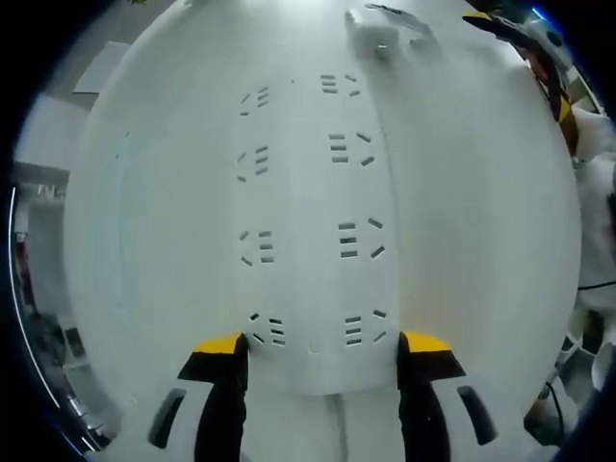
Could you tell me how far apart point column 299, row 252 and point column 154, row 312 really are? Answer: 17.8 centimeters
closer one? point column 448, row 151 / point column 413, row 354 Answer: point column 413, row 354
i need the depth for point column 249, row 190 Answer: 10.0 centimeters
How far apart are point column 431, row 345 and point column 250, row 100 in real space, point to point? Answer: 17.1 centimeters
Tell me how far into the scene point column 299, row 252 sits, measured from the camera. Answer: 9.4 centimeters
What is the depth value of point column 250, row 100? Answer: 10.1 centimeters
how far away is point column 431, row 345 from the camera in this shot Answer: 7.8 centimeters
